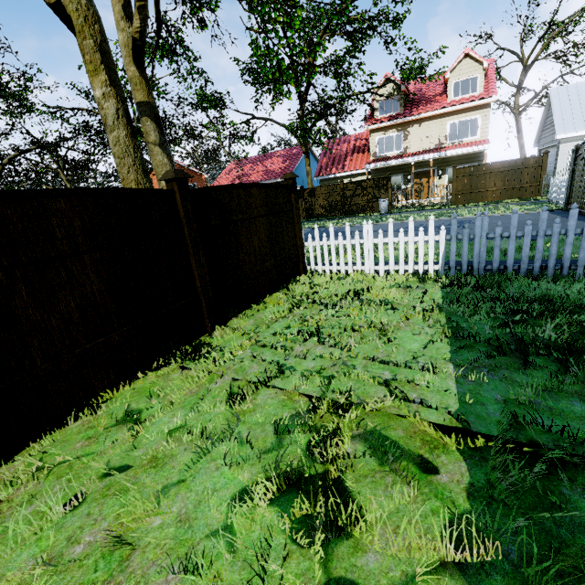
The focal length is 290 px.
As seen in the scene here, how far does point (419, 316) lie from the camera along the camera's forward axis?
398cm

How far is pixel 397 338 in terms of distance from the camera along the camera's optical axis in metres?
3.50

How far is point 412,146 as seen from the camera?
875 inches

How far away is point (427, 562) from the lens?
4.38ft

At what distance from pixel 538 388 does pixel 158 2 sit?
2263 cm

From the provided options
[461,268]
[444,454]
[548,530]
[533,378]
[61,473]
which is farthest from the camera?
[461,268]

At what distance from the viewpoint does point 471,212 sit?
15.6 metres

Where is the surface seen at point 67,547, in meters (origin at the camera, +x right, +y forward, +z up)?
(-1.29, 1.68, -1.46)

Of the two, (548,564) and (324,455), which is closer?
(548,564)

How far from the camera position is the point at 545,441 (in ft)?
6.32

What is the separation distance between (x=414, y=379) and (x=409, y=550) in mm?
1388

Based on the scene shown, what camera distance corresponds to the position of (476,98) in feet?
63.8

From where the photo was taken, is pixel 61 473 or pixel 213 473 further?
pixel 61 473

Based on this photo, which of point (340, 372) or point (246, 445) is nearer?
point (246, 445)

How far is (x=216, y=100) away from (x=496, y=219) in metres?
18.4

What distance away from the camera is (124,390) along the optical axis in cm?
314

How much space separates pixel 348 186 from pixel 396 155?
4833mm

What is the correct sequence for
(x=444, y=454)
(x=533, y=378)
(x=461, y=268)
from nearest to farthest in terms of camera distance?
(x=444, y=454), (x=533, y=378), (x=461, y=268)

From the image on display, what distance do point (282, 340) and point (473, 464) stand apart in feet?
7.82

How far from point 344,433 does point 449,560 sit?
854 millimetres

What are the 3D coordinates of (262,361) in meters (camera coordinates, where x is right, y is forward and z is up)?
(-0.34, 3.35, -0.79)

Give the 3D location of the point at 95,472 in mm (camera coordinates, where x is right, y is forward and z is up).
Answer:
(-1455, 2160, -1326)

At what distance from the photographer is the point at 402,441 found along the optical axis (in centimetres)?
211
